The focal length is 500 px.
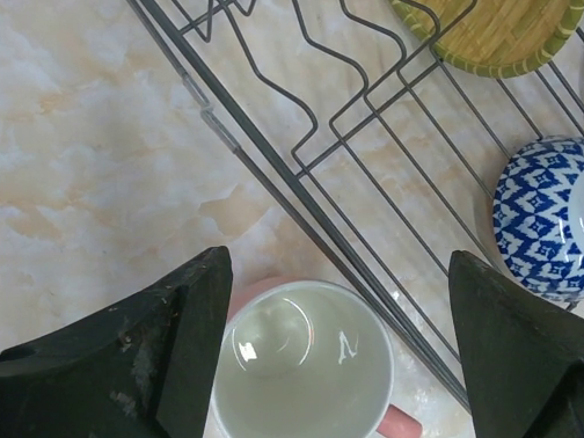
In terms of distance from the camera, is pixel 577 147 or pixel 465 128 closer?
pixel 577 147

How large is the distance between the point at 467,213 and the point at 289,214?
0.13 m

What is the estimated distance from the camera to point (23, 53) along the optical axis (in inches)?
11.88

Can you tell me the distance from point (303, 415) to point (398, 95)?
0.21 m

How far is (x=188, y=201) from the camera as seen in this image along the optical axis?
31.4cm

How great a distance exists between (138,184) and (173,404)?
22.5cm

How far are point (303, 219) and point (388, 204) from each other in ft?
0.21

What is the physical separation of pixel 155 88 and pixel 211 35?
5.0 centimetres

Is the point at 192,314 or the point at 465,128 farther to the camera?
the point at 465,128

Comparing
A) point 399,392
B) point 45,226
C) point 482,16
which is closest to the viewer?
point 482,16

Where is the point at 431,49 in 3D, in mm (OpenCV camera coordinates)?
(97, -118, 335)

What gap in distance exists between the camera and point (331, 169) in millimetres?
332

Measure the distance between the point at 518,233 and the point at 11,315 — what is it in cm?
30.6

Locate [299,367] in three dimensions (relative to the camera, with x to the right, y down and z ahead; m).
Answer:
(0.005, 0.090, 0.307)

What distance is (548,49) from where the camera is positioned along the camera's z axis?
9.32 inches

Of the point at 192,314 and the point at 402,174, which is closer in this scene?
the point at 192,314

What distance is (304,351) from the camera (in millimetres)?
313

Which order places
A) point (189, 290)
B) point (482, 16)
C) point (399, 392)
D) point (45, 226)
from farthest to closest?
point (399, 392) > point (45, 226) > point (482, 16) > point (189, 290)

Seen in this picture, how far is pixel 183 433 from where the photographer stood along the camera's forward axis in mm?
110

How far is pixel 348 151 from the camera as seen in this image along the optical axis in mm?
334

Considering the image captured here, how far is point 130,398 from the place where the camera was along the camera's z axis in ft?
0.27

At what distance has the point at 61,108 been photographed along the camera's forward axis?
0.997 ft

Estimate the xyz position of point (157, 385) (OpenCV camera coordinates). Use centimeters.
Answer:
(-2.4, 3.0, 9.4)
